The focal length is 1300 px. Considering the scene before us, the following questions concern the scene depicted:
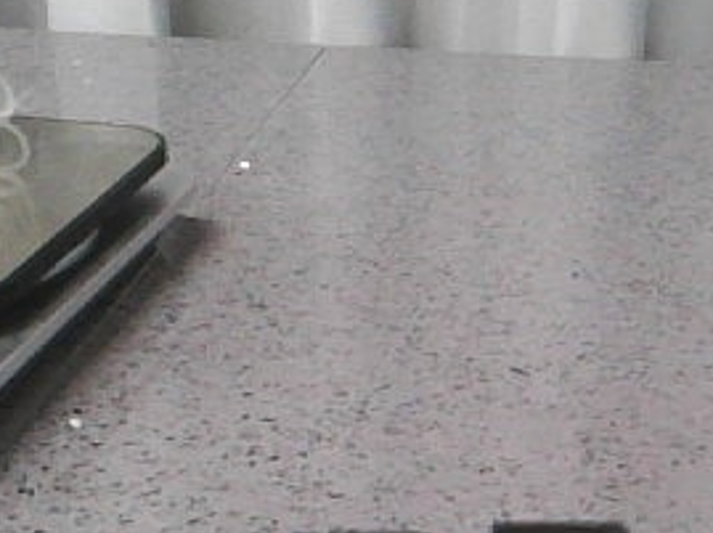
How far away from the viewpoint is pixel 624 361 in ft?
1.22

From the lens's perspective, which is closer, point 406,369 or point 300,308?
point 406,369

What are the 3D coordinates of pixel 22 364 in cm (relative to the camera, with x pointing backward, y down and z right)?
(-33.1, 2.4, -8.3)

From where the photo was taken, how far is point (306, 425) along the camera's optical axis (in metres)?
0.34

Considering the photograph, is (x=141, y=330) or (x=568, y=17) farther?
(x=568, y=17)

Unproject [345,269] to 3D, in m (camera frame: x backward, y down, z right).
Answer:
(-0.432, 0.001, -0.003)

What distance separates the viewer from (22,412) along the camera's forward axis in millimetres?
346

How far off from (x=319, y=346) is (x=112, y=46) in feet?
1.22

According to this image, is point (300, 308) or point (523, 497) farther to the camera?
point (300, 308)

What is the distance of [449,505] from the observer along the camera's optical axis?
30.7 cm

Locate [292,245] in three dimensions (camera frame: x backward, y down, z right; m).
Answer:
(-0.451, -0.007, -0.022)

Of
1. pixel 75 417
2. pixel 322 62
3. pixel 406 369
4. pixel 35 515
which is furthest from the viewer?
pixel 322 62

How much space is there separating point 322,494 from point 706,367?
126 millimetres

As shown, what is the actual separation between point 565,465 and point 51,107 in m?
0.36

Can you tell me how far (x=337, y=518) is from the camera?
11.91 inches

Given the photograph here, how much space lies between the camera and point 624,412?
1.136 ft

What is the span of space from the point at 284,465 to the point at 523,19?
0.44 meters

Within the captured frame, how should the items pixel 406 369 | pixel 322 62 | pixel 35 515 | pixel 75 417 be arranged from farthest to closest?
1. pixel 322 62
2. pixel 406 369
3. pixel 75 417
4. pixel 35 515

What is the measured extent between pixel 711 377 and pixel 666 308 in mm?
45

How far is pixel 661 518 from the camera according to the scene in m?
0.30

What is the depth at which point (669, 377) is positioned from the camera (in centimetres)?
36.3

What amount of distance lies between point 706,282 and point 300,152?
191 mm

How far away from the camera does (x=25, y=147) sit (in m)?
0.42
